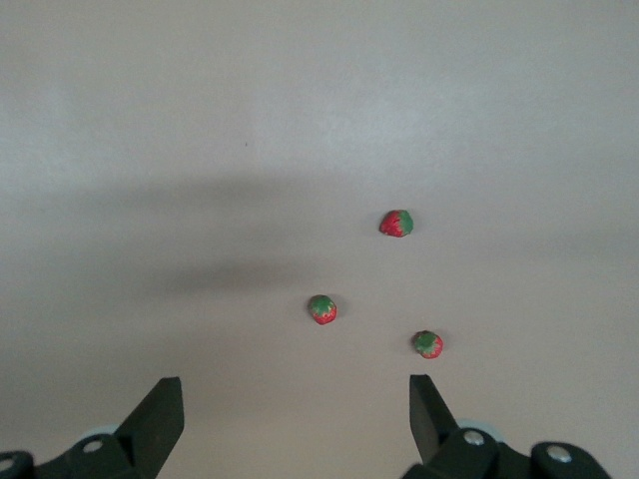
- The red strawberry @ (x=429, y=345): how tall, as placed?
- In this pose, the height of the red strawberry @ (x=429, y=345) is 1.0 inches.
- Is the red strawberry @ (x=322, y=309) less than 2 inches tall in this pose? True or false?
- true
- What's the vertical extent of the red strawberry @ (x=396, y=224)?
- The red strawberry @ (x=396, y=224) rises 1.0 inches from the work surface.
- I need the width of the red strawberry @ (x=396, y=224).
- The breadth of the red strawberry @ (x=396, y=224) is about 1.4 inches.
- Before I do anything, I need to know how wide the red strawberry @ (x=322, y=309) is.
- The estimated width of the red strawberry @ (x=322, y=309) is 1.5 inches.
